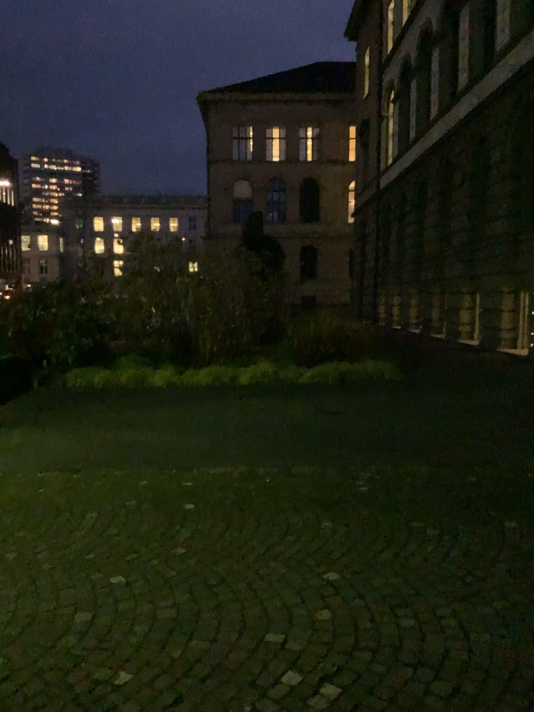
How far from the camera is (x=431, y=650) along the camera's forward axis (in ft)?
8.83

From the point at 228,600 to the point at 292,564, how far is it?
546mm

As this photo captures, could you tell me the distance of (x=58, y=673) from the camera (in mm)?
2576

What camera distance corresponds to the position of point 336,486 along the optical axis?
4871mm

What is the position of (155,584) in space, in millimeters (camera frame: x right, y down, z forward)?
(-622, 1332, 3350)

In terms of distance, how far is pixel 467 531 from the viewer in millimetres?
4008

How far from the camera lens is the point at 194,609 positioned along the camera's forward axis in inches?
121

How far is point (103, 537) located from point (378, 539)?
6.05 ft

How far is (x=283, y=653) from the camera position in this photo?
2678 millimetres

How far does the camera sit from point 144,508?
4500 mm

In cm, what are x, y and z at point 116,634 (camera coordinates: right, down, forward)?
(-72, 138, 286)

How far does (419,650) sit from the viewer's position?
2695 millimetres

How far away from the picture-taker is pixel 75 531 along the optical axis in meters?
4.11

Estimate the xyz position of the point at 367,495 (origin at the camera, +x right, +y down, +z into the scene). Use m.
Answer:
(0.80, 1.16, 4.68)
